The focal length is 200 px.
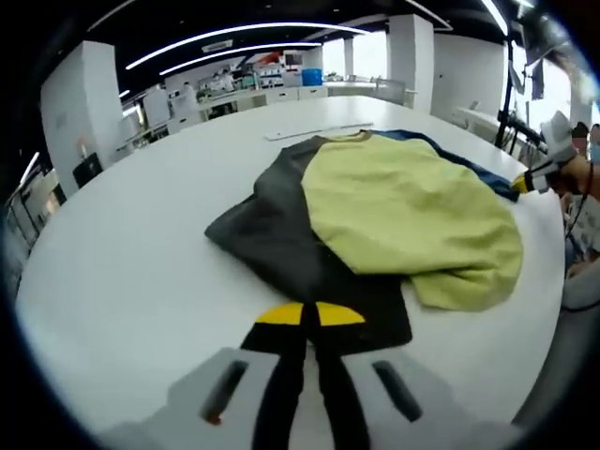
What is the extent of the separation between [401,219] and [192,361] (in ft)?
0.757

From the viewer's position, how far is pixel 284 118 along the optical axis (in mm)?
577

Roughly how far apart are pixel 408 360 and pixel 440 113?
5.285 m

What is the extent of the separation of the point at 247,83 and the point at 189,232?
5.890 metres

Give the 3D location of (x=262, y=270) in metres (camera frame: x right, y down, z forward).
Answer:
(-0.037, 0.040, 0.152)

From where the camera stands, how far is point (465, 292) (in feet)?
0.381

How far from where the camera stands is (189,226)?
0.698 ft

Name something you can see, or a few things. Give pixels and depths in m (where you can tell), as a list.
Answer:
- thin pale strip [319,131]
- blue bin [311,77]: 2.082 m
- blue cloth [483,173]
- dark grey cloth [281,234]: 0.182 m
- round white table [141,272]
- yellow-green garment [403,211]: 0.202 m

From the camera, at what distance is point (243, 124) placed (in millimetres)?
599

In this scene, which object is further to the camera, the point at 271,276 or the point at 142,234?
the point at 142,234

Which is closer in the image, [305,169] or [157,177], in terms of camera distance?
[305,169]

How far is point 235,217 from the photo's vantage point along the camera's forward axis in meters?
0.203

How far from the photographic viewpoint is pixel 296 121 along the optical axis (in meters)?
0.531

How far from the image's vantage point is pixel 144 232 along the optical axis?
0.212 metres

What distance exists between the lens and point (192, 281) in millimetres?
155

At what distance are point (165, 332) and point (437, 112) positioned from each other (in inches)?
212.49

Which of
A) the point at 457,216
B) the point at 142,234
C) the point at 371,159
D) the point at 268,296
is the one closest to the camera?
the point at 268,296

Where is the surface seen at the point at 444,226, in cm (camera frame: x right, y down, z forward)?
(14.7, 0.6, 17.5)
